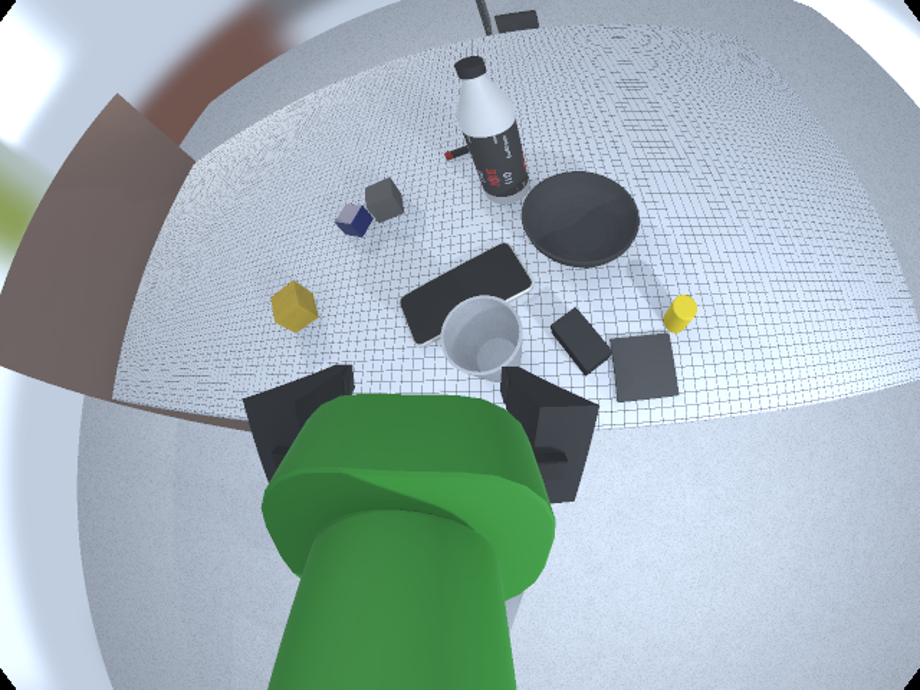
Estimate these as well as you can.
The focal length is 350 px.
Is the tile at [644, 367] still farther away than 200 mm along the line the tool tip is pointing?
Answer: No.
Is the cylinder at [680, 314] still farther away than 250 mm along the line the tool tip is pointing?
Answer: No.
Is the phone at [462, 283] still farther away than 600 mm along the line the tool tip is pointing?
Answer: No.
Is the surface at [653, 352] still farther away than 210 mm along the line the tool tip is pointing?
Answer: No.
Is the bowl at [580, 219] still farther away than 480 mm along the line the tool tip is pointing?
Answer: No.
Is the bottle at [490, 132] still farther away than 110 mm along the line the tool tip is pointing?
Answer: Yes.
